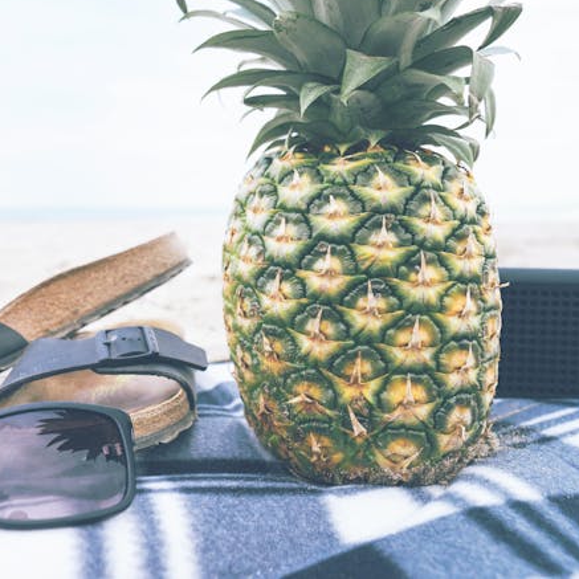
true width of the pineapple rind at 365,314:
11 cm
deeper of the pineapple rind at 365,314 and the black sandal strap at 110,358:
the black sandal strap
